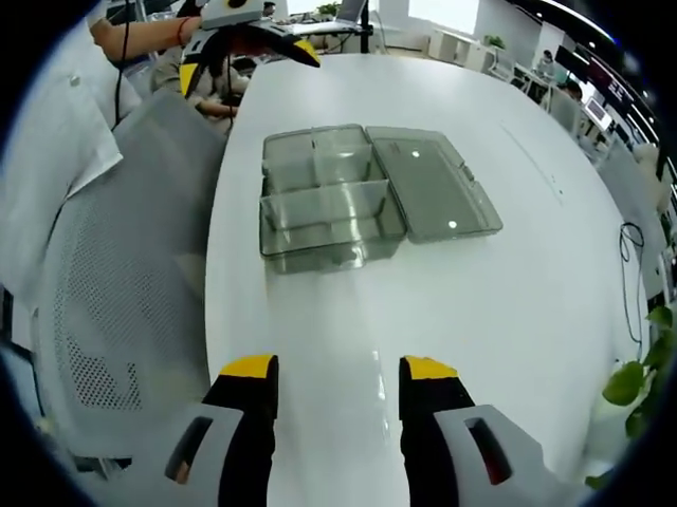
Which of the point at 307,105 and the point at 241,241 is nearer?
the point at 241,241

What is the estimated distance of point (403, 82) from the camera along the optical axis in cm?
40.5

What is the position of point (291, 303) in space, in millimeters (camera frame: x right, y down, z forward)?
(-42, 40, 190)

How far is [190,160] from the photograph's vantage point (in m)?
0.239

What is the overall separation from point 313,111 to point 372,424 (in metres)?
0.439

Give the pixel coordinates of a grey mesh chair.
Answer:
[117,275]

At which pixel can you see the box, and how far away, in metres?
[329, 202], 0.196 metres

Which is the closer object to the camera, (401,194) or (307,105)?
(401,194)

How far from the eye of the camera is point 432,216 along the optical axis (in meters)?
0.198

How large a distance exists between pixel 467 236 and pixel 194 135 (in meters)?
0.374

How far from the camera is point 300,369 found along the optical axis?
16.6 cm

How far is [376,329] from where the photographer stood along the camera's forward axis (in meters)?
0.181

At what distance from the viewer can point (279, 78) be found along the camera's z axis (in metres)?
0.425

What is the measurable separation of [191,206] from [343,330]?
0.234 meters

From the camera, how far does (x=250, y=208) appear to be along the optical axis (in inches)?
9.29

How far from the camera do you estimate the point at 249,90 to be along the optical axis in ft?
1.320

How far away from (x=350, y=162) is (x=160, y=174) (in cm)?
23.1

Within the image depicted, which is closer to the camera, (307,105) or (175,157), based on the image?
(175,157)

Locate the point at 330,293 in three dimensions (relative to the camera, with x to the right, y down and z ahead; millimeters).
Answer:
(-8, 31, 195)
